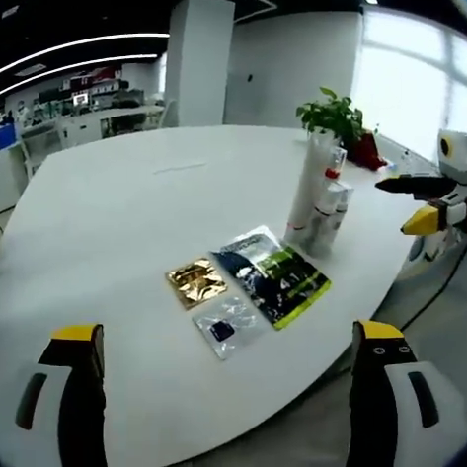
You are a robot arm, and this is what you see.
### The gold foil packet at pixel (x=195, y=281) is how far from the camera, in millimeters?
270 millimeters from the camera.

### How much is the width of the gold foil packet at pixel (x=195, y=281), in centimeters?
I'd say 6.3 centimeters.

